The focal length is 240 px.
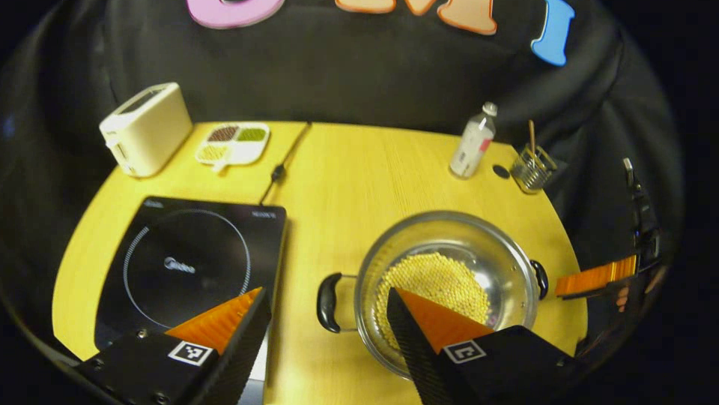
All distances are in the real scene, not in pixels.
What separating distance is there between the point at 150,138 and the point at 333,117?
417 millimetres

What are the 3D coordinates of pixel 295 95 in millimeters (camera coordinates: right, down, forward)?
(-138, -272, 474)

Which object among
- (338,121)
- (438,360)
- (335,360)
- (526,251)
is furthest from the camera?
(338,121)

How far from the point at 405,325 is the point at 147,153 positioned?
0.52 m

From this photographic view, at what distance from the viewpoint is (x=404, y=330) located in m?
0.11

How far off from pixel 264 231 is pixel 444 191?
33.4cm

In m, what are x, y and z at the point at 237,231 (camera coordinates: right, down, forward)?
(-0.157, 0.045, 0.279)

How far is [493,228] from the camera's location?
0.31 metres

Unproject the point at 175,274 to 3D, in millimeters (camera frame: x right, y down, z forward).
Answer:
(-223, 107, 221)

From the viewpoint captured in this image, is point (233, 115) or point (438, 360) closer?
point (438, 360)

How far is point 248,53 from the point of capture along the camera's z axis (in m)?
0.37

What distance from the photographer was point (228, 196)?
1.222 feet

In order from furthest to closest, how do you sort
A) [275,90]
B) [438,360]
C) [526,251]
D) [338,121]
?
1. [338,121]
2. [275,90]
3. [526,251]
4. [438,360]

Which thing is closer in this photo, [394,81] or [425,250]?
[425,250]

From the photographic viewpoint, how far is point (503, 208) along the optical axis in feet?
1.43

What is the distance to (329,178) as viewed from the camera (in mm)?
436

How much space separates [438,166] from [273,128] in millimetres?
393

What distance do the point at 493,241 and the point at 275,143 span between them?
469mm

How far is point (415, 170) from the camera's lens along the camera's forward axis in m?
0.48

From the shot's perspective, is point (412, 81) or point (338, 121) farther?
point (338, 121)

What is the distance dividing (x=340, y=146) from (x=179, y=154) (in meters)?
0.38

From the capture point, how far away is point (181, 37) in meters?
0.29

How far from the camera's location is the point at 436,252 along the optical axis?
33.4 centimetres
